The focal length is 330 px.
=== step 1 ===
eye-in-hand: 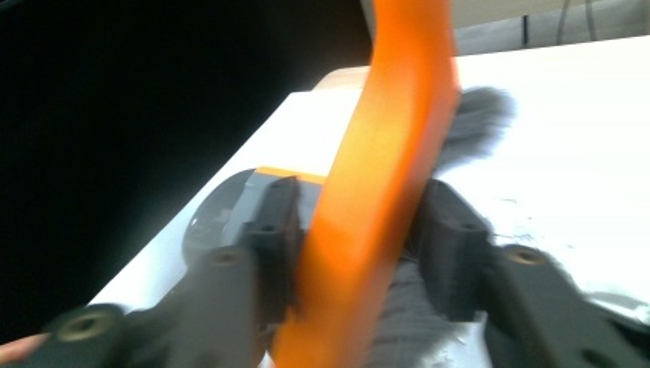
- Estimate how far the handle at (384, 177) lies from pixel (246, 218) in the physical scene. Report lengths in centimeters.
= 29.4
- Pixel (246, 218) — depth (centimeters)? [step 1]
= 35.9
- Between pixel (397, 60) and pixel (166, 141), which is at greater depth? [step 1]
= pixel (166, 141)
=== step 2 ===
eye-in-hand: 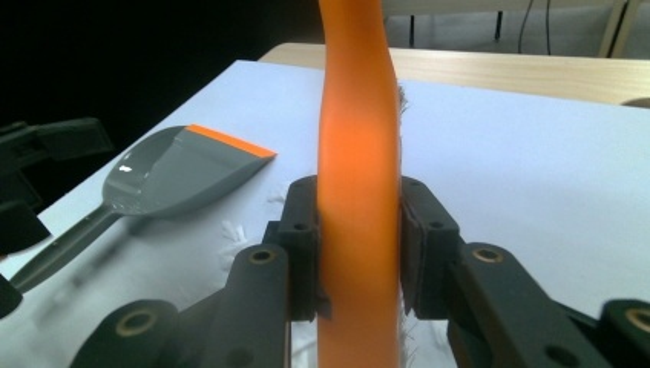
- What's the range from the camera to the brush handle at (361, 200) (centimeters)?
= 8.4
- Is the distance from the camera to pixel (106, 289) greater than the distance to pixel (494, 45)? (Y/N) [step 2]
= N
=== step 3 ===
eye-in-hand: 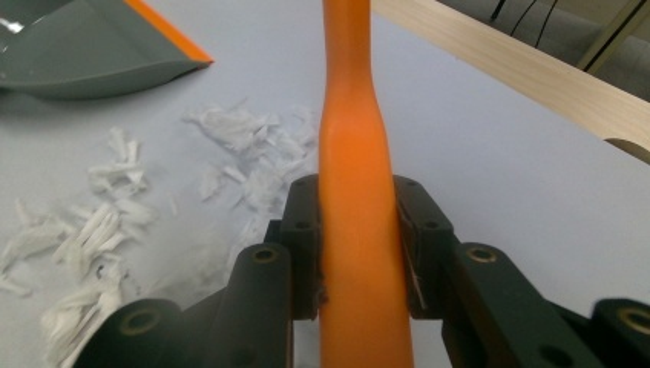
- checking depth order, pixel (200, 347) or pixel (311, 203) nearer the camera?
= pixel (200, 347)
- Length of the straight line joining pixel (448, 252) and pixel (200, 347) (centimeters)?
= 5.4
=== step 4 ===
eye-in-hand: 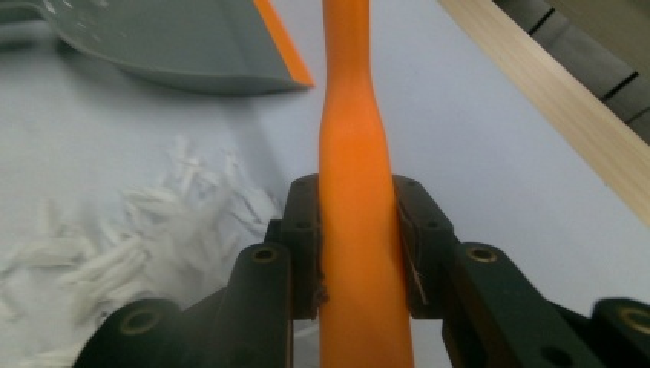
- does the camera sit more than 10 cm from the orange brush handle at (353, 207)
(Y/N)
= N
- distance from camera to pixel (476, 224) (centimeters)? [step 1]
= 7.5
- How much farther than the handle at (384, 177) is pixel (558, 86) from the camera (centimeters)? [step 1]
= 21.5
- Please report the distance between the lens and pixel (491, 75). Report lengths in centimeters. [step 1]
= 38.6
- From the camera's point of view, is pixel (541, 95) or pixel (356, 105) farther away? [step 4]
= pixel (541, 95)
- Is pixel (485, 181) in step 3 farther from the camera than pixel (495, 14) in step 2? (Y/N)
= N
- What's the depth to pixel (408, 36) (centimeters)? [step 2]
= 188.6
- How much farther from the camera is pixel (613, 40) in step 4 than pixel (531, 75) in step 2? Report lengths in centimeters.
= 71.4
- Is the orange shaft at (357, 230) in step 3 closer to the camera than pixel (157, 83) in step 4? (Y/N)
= Y
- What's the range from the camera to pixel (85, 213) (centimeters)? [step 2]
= 40.0
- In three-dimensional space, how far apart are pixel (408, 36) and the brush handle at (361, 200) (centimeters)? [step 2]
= 204.8
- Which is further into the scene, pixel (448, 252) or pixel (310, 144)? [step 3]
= pixel (310, 144)
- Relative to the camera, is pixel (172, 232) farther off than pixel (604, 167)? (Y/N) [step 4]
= N
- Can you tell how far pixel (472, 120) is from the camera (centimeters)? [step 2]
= 31.0
